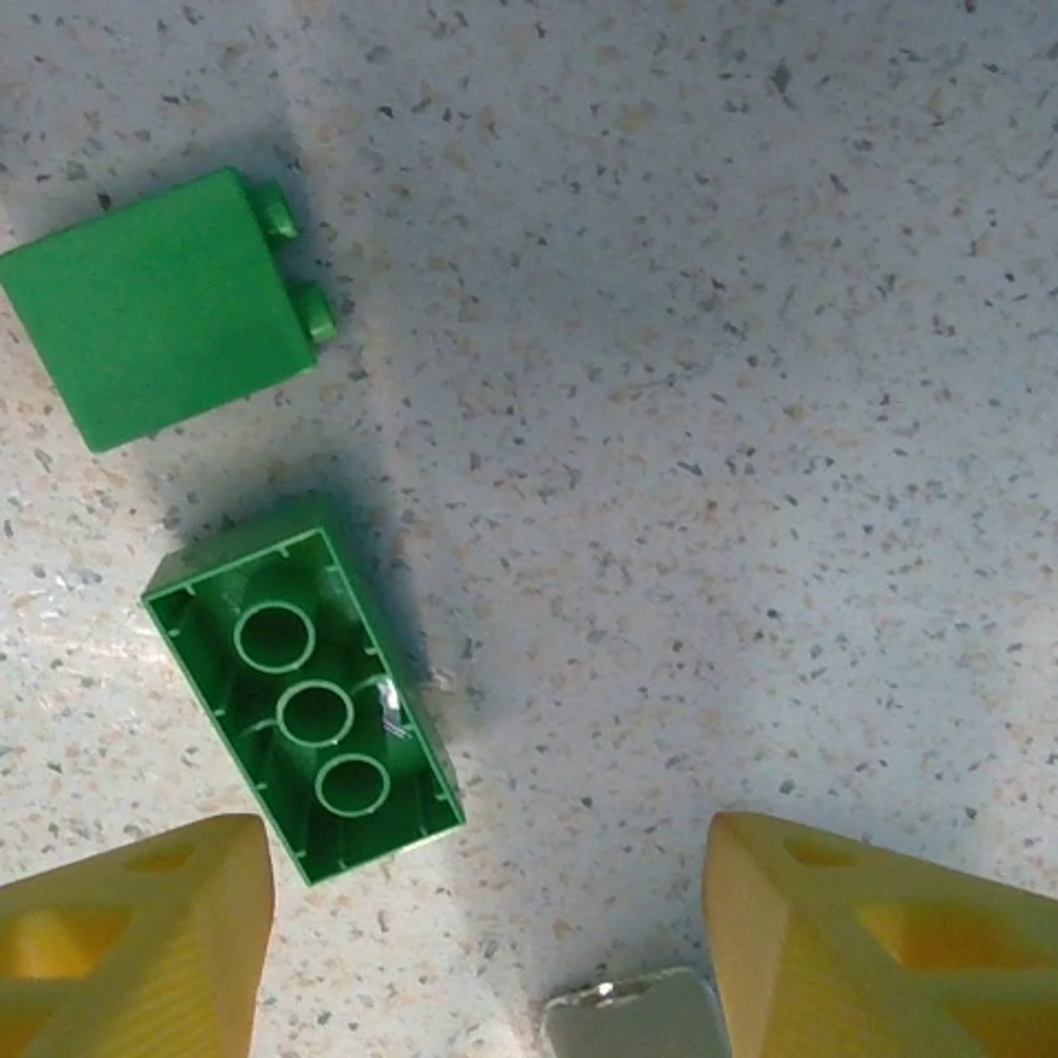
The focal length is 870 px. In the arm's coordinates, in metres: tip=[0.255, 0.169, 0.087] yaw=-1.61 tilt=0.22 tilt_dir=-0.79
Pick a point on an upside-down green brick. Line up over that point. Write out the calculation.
Upside-down green brick: at (300, 691)
Where the gripper would land: (423, 602)
Offset right in the image ≈ -0.023 m
Offset up in the image ≈ -0.006 m
Image right, in the arm's axes = (cos(yaw), sin(yaw)) = (cos(-1.61), sin(-1.61)) = (-0.039, -0.999)
Image up, in the arm's axes = (-sin(yaw), cos(yaw)) = (0.999, -0.039)
Move = offset right × image right + offset up × image up = -0.023 × (-0.039, -0.999) + (-0.006) × (0.999, -0.039) = (-0.005, 0.023) m
New position = tip + move = (0.255, 0.169) + (-0.005, 0.023) = (0.250, 0.192) m
Length of the move = √((-0.005)² + 0.023²) = 0.024 m
Lined up before moving (within 0.02 m)? 0.024 ≥ 0.02, so no
